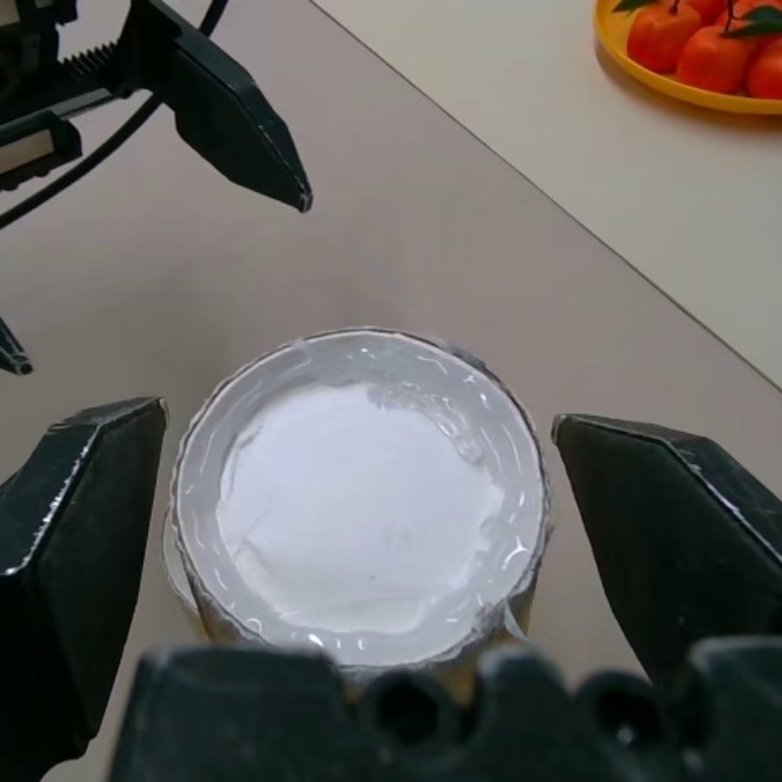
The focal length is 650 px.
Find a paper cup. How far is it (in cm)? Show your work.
Pixel: (359, 517)
Endpoints: (180, 454), (542, 549)
Apparent size = √((542 - 180)² + (549 - 454)²) = 374 px
Real size ≈ 4.8 cm
Depth = focal length × real size / apparent size = 650 × 4.8 / 374 = 8.3 cm
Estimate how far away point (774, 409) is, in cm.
27.9
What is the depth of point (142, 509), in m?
0.093
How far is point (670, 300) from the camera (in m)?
0.321
